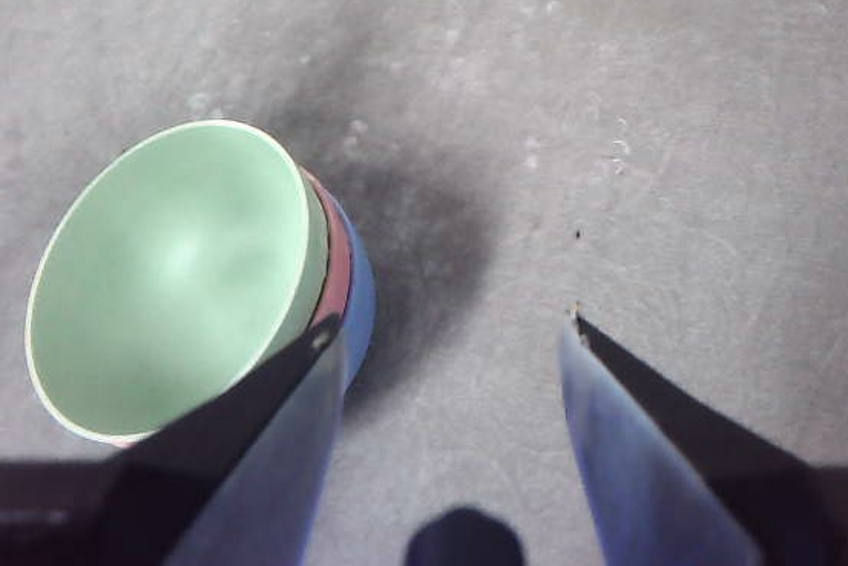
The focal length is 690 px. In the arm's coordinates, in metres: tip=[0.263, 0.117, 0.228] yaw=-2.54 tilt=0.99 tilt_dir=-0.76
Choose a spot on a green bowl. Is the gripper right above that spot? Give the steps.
Green bowl: at (181, 272)
Where the gripper would land: (595, 516)
Offset right in the image ≈ -0.197 m
Offset up in the image ≈ 0.116 m
Image right, in the arm's axes = (cos(yaw), sin(yaw)) = (cos(-2.54), sin(-2.54)) = (-0.824, -0.566)
Image up, in the arm's axes = (-sin(yaw), cos(yaw)) = (0.566, -0.824)
Move = offset right × image right + offset up × image up = -0.197 × (-0.824, -0.566) + 0.116 × (0.566, -0.824) = (0.228, 0.016) m
Goal = tip + move = (0.263, 0.117) + (0.228, 0.016) = (0.491, 0.133) m
Distance to move = √(0.228² + 0.016²) = 0.229 m
Lined up (within 0.02 m)? 0.229 ≥ 0.02, so no
